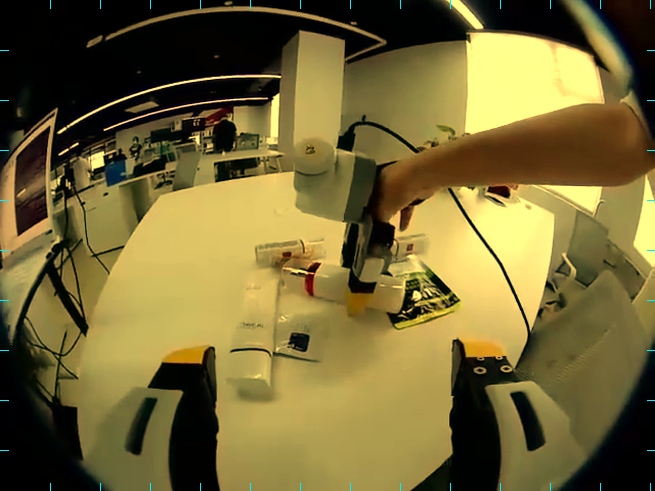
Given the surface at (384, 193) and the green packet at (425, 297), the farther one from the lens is the green packet at (425, 297).
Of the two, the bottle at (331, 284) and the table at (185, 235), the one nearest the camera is the bottle.
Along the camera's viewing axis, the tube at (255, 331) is 8.0 inches out.
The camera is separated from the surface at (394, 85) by 95.0 inches.
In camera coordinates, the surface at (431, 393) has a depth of 6.5 inches.
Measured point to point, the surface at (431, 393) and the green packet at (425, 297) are 6.1 inches apart.
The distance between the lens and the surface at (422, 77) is 79.9 inches.
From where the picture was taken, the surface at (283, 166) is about 113.1 inches away.
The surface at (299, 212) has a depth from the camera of 22.6 inches.
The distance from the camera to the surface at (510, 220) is 26.7 inches.
